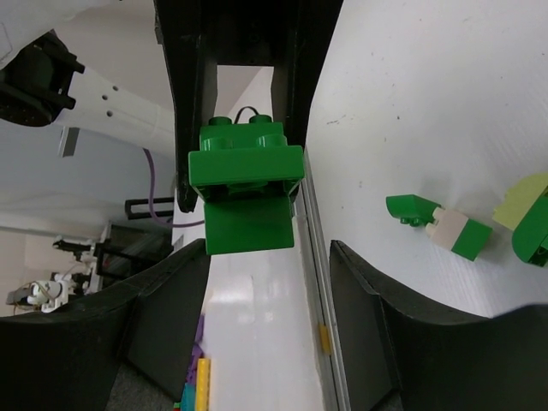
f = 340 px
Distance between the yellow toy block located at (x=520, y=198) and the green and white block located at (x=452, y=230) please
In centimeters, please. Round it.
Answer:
roughly 5 cm
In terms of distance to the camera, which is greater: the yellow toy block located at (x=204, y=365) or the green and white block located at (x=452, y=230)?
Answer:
the yellow toy block
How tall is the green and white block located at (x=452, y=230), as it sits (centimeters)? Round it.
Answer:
roughly 5 cm
